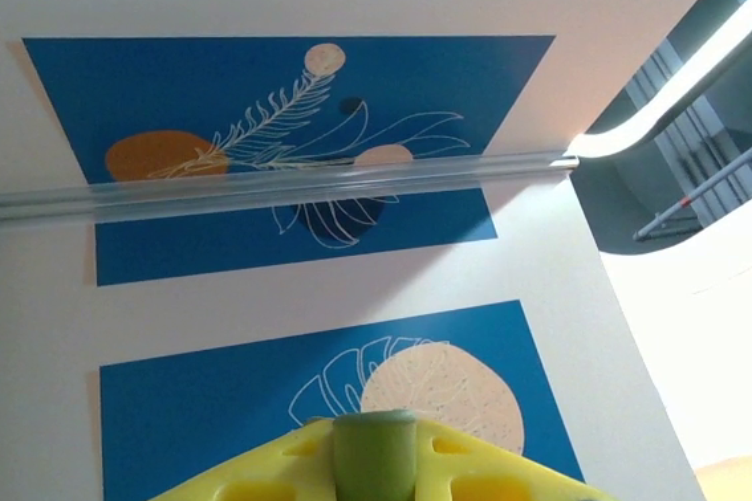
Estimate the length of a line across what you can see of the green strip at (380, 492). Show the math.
True span ~ 1.0 cm
Edges: (336, 492), (414, 492)
Span in the image = 414 - 336 = 78 px
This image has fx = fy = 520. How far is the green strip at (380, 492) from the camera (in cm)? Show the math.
Depth = focal length * true span / span in the image = 520 * 1.0 / 78 = 6.7 cm
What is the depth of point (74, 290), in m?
0.693
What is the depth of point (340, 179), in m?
0.846
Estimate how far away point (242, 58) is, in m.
0.596
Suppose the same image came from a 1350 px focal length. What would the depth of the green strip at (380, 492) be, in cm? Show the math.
Depth = focal length * true span / span in the image = 1350 * 1.0 / 78 = 17.3 cm
